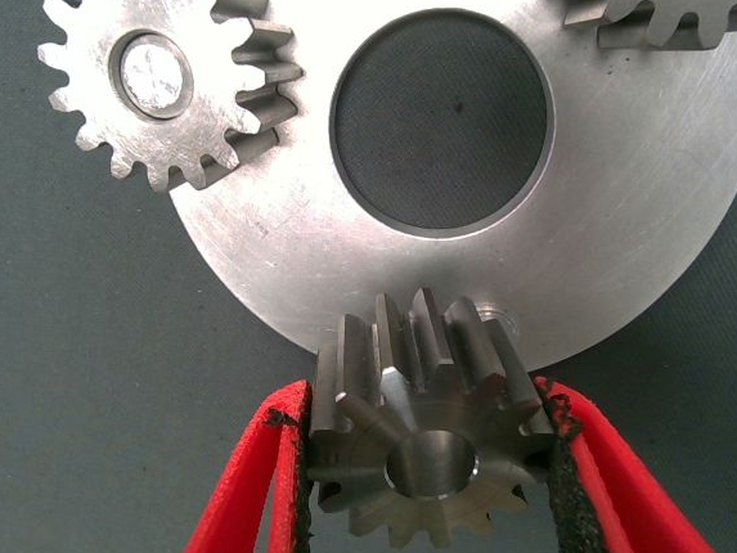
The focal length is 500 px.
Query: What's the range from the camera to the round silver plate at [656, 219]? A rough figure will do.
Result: About 120 millimetres.
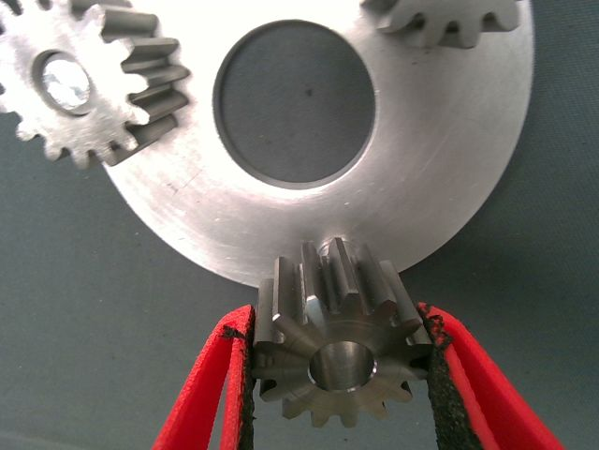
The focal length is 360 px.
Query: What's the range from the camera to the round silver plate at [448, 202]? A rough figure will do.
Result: About 127 millimetres.
